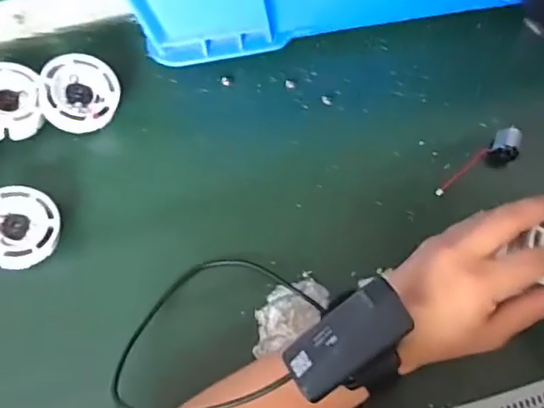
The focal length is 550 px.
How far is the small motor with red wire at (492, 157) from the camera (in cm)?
41.3
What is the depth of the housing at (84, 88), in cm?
41.9
